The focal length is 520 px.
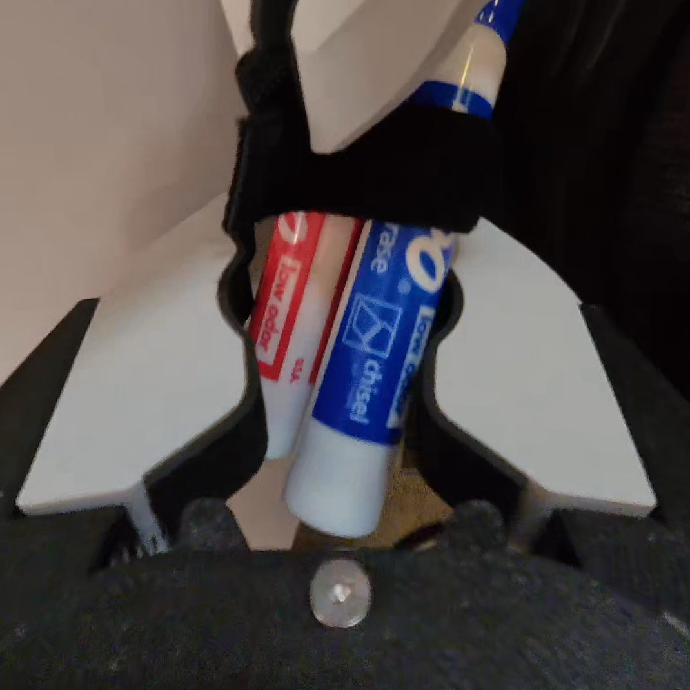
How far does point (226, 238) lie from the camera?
0.350 ft

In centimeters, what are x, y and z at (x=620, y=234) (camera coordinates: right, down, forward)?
(13.2, -5.6, 24.2)

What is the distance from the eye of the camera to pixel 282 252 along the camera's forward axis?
0.097m

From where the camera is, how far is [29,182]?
14.5cm

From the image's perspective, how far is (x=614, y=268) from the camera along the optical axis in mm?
253

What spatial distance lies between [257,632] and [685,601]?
4.3 centimetres

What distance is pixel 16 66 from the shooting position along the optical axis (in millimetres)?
132

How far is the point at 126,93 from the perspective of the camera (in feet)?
0.462

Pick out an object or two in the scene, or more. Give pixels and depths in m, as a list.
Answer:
- blue marker (374, 350): 0.091 m
- black strap (374, 176): 0.085 m
- red marker (287, 303): 0.099 m

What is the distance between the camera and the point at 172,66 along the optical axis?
14.1cm

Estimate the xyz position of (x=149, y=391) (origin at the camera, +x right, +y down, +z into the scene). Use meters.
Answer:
(-0.029, 0.005, 0.079)

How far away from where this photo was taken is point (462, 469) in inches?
2.97

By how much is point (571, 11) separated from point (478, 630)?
0.273 m

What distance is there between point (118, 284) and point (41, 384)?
0.024 m
